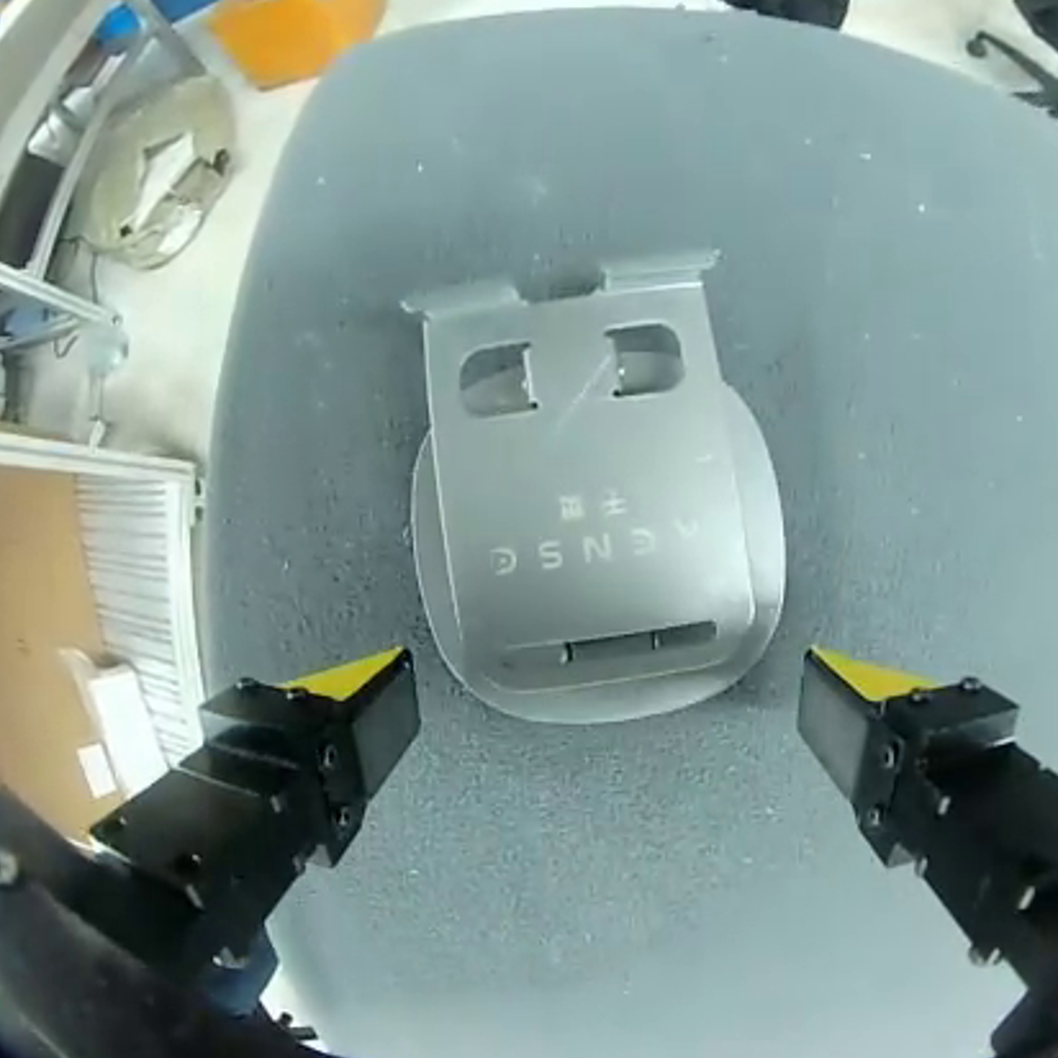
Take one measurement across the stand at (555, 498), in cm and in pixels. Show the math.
Actual size ≈ 8.7 cm
Edge pixels: (413, 521), (773, 465)
Apparent size = √((773 − 413)² + (521 − 465)²) = 364 px
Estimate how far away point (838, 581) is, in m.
0.126
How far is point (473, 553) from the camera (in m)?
0.104
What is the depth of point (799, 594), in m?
0.125
